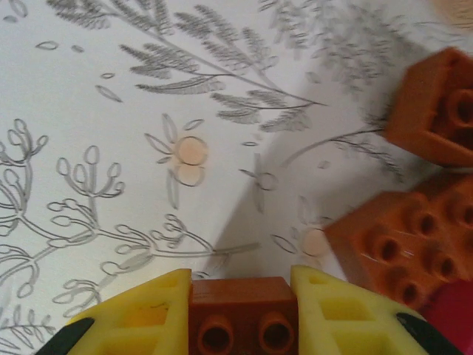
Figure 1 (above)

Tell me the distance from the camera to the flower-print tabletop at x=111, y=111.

96 millimeters

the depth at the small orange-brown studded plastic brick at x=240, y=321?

79 millimeters

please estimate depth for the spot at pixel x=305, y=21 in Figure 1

111 millimeters

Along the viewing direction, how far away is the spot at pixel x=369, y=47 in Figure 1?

116 millimeters

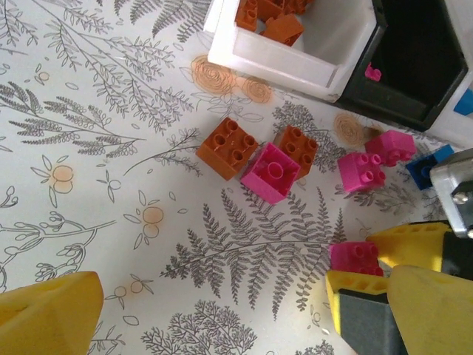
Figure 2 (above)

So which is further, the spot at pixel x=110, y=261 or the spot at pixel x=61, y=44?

the spot at pixel x=61, y=44

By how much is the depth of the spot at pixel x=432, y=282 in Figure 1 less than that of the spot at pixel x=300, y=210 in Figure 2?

138 millimeters

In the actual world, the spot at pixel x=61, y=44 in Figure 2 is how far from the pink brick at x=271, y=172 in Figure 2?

170 millimeters

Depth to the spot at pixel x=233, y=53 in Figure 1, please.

105 millimeters

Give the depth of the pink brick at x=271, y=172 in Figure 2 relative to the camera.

212 millimeters

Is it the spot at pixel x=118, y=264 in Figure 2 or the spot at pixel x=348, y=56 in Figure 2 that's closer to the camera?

the spot at pixel x=118, y=264 in Figure 2

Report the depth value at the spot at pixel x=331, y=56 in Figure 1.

112 millimeters

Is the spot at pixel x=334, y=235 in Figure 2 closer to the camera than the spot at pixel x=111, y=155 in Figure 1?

no

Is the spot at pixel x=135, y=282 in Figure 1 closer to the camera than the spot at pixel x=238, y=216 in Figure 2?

yes

